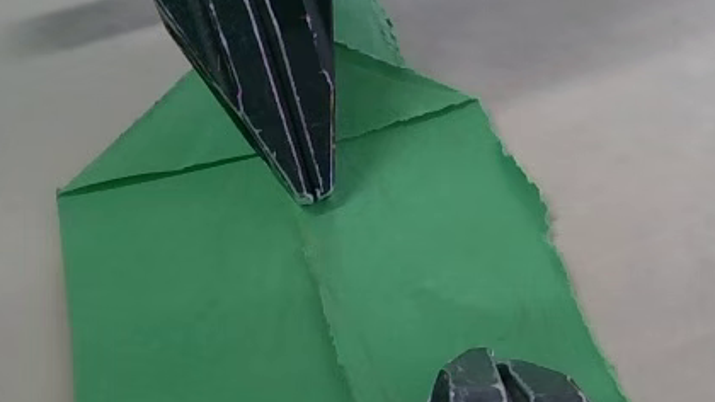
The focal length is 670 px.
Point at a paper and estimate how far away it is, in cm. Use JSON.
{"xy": [263, 338], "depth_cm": 11.3}
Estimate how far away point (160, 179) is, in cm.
13.2
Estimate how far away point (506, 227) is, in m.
0.12
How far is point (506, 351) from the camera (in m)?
0.11
